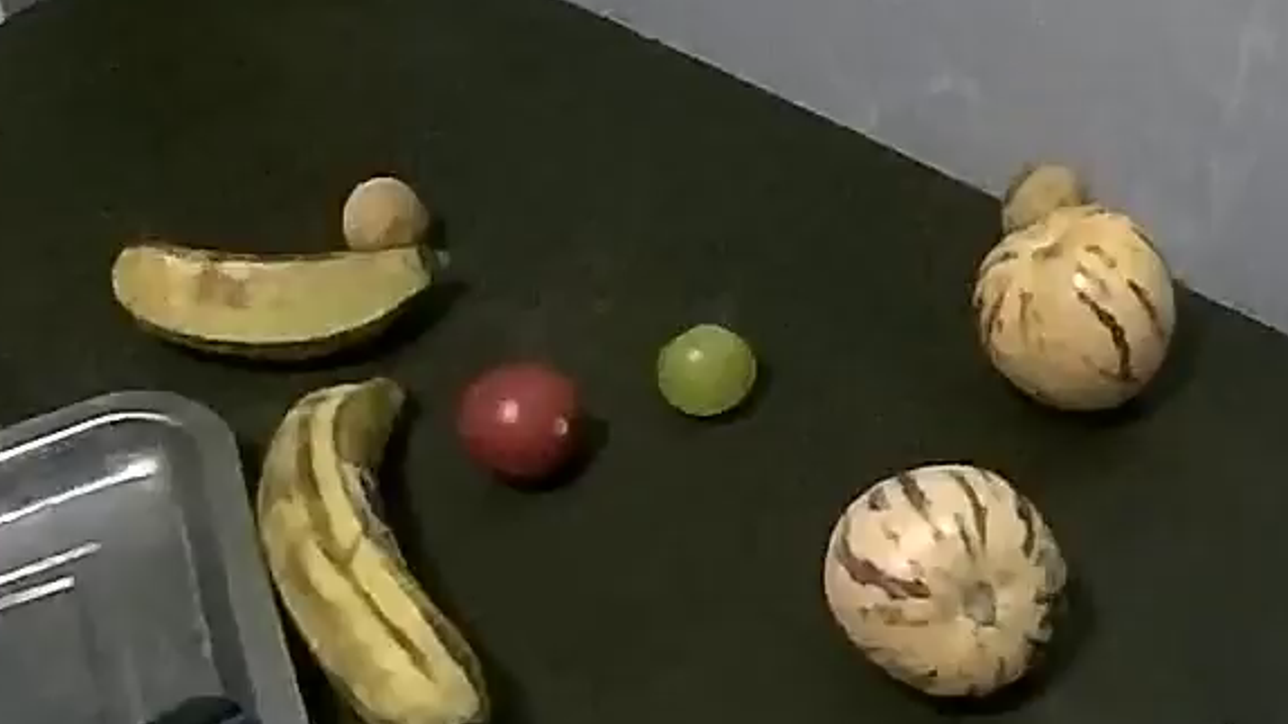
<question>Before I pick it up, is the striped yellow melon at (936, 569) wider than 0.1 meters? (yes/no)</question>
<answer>No</answer>
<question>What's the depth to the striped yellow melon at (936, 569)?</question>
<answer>0.354 meters</answer>
